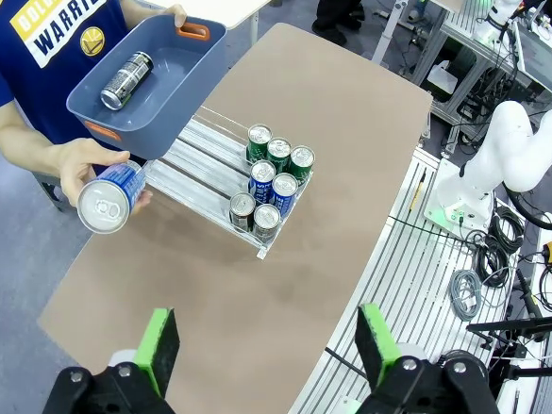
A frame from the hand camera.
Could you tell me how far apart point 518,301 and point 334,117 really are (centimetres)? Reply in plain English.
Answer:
Point 518,301 and point 334,117 are 88.5 cm apart.
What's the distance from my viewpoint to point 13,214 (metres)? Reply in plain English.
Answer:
The range from the camera to point 13,214 is 1.599 m.
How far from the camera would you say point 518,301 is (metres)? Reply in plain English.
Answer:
The range from the camera to point 518,301 is 0.931 m.
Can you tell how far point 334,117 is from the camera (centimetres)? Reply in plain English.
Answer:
Point 334,117 lies at roughly 92.9 cm from the camera.
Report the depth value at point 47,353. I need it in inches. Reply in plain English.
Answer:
Point 47,353 has a depth from the camera of 52.9 in.
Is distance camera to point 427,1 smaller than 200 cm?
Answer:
no
